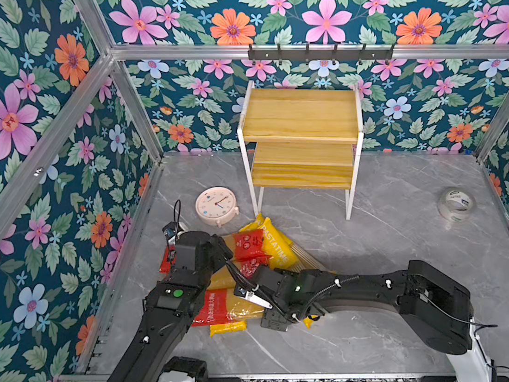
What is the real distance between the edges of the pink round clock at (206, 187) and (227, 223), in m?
0.15
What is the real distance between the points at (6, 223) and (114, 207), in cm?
42.2
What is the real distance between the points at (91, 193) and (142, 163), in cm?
29.5
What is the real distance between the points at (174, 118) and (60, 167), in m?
0.41
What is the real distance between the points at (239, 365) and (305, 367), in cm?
15.6
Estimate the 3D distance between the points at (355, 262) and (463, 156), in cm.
61.9
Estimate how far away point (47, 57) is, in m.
0.75
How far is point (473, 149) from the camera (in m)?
1.25
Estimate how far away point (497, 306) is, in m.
0.89
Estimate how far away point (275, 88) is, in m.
1.06
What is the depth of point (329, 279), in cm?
61.4
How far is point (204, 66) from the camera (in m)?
1.00
